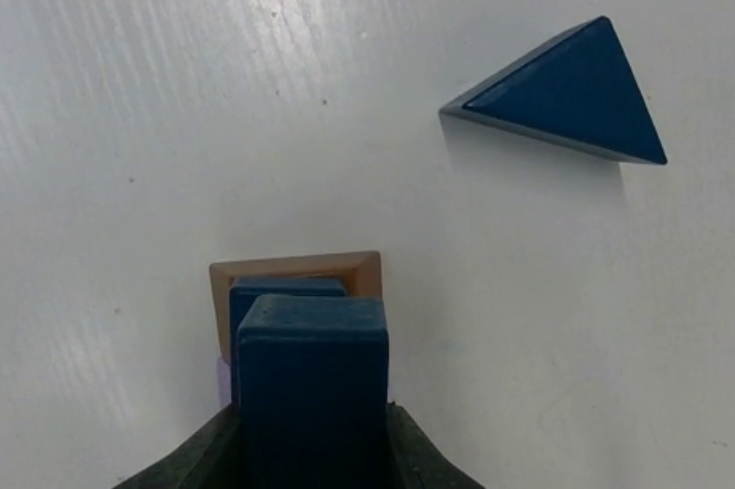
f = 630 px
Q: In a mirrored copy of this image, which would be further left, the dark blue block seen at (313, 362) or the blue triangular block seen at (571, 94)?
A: the blue triangular block
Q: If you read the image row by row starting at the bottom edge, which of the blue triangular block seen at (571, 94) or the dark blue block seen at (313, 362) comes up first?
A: the dark blue block
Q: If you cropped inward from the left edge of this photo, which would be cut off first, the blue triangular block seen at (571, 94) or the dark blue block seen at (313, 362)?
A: the dark blue block
